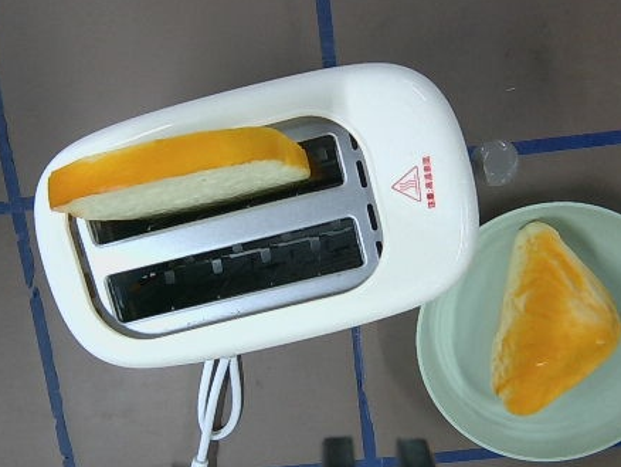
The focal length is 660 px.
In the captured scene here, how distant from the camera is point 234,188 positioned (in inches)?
12.06

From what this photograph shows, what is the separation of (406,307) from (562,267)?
17.3cm

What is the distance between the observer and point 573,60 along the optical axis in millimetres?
461

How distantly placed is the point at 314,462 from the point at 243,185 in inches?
12.02

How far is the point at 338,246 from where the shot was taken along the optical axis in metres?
0.36

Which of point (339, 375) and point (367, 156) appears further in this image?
point (339, 375)

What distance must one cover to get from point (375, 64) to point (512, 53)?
0.607 ft

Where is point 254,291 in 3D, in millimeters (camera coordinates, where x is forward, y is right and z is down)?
(336, -29, 30)

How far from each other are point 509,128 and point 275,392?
0.27 m

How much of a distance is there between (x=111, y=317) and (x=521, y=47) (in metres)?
0.33

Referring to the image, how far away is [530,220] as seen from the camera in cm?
47.4

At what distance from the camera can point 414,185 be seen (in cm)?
31.7

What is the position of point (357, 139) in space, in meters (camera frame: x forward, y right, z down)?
(0.316, 0.023, -0.045)

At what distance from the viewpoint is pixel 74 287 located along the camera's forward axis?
33.3cm

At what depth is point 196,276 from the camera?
0.38 m

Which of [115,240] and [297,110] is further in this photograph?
[115,240]

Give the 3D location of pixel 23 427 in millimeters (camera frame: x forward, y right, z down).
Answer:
(536, -232, 157)

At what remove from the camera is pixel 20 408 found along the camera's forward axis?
53.2 centimetres

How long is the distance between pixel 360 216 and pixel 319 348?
20.8cm

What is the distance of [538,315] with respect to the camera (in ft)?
1.48

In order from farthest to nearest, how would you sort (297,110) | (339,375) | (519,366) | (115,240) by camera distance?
(339,375) → (519,366) → (115,240) → (297,110)

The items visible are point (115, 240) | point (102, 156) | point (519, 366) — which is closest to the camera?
point (102, 156)

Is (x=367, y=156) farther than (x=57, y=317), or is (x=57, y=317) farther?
(x=57, y=317)
